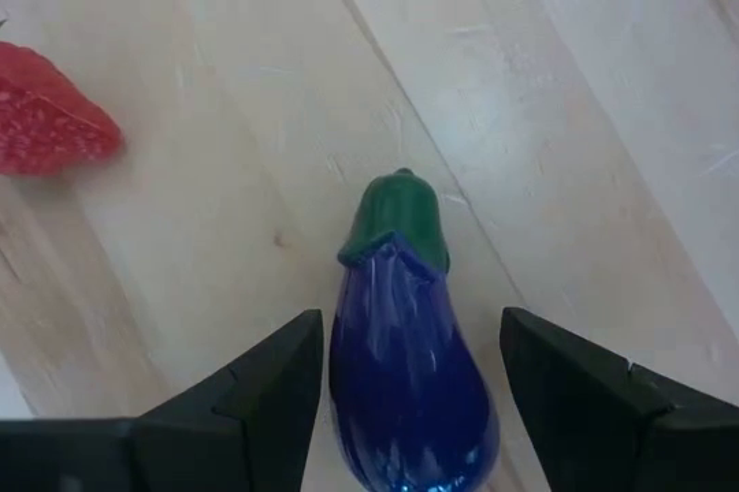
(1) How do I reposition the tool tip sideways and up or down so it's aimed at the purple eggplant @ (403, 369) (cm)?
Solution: Left by 0.4 centimetres and down by 0.2 centimetres.
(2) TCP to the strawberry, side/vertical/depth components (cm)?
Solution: Left by 9.2 centimetres, up by 5.0 centimetres and forward by 1.1 centimetres.
